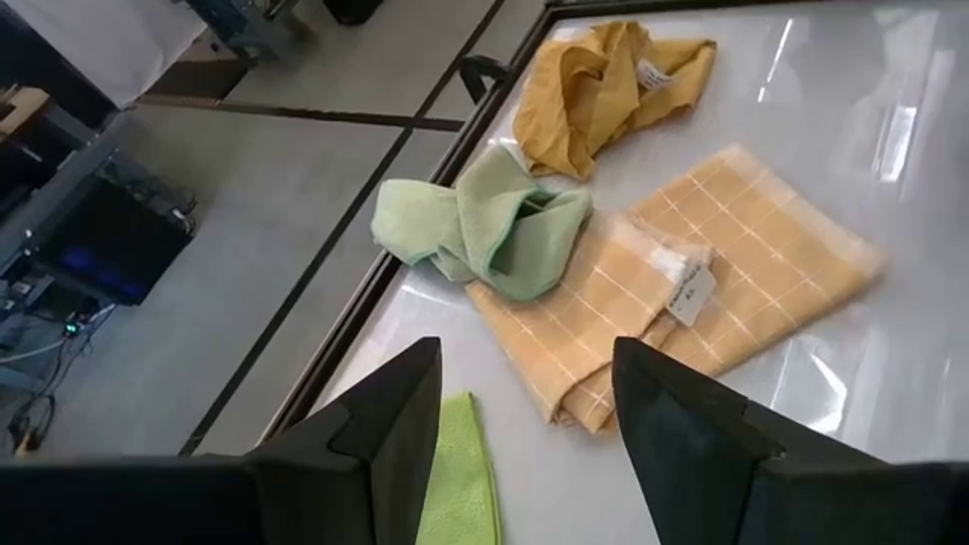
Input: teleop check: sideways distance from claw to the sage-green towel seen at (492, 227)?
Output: I'd say 0.3 inches to the left.
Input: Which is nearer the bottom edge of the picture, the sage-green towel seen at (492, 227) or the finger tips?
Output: The finger tips are closer to the bottom edge than the sage-green towel seen at (492, 227).
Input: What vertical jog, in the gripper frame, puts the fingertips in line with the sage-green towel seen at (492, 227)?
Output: Shift 2.5 inches down.
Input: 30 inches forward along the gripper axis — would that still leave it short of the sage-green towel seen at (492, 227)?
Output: No
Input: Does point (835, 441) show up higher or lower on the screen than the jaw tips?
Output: In the picture, point (835, 441) appears lower than the jaw tips.
